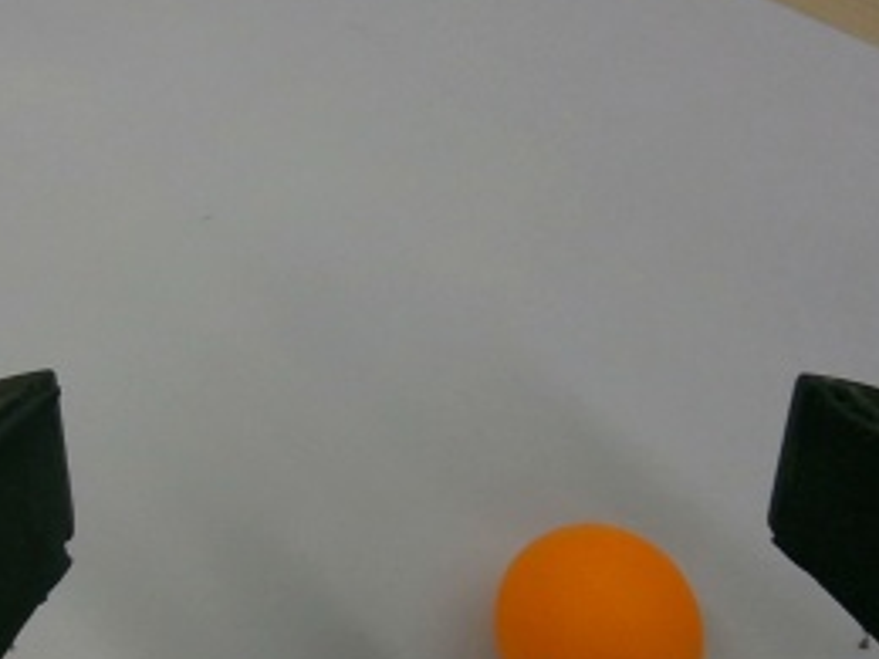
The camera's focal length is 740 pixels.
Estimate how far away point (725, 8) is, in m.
0.297
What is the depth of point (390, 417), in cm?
19.2
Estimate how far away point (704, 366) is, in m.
0.205
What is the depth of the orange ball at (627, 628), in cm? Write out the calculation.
Physical span ≈ 3.8 cm
Edges: (498, 628), (701, 628)
Span in the image = 701 - 498 = 203 px
Depth = focal length × physical span / span in the image = 740 × 3.8 / 203 = 13.9 cm
